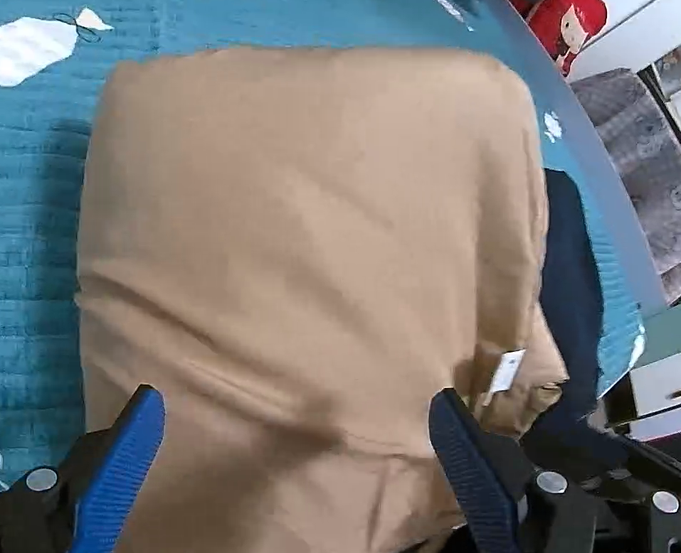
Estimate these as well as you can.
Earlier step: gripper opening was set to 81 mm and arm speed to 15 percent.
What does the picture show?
A gripper with blue ridged pads is held over a folded tan cloth item lying on a teal quilted surface with white shapes.
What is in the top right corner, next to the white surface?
It is a doll-like figure with red hair or a red hood.
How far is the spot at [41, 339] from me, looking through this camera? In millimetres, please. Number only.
168
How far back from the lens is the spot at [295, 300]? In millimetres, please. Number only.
153
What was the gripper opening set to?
The gripper opening was set to 81 mm.
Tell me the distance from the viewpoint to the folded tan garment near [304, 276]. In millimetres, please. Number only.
154
